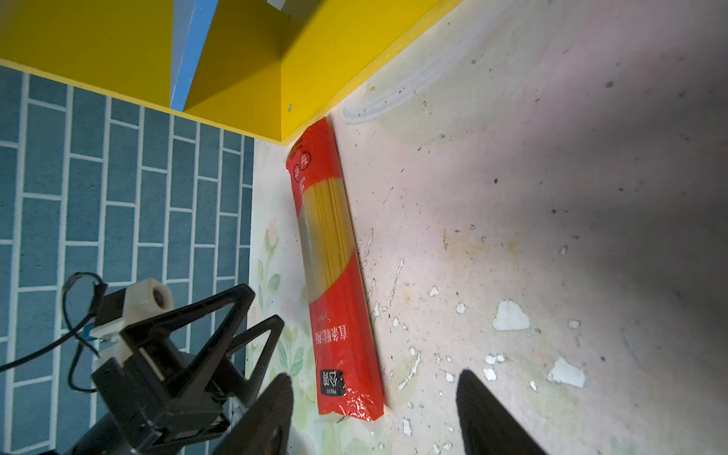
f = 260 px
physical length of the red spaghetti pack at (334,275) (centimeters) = 28
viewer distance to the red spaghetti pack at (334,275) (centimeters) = 25
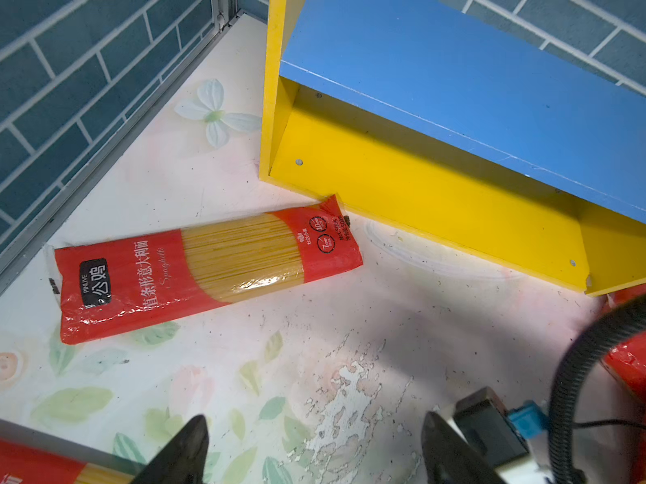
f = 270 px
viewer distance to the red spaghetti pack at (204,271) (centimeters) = 27
